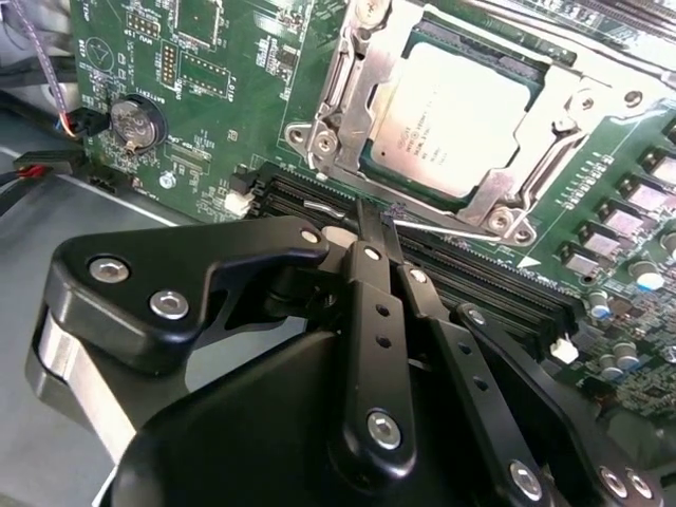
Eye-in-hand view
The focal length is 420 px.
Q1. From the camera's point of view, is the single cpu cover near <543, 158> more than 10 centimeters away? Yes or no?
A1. Yes.

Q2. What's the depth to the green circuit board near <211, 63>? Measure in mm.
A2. It's roughly 153 millimeters from the lens.

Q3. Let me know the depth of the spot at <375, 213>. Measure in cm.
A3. 15.0 centimeters, roughly.

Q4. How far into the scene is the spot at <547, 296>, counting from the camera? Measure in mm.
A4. It's roughly 167 millimeters from the lens.

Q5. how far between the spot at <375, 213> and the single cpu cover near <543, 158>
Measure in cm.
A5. Roughly 5.8 centimeters in a straight line.

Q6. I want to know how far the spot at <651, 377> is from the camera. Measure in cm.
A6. It's 18.4 centimeters away.

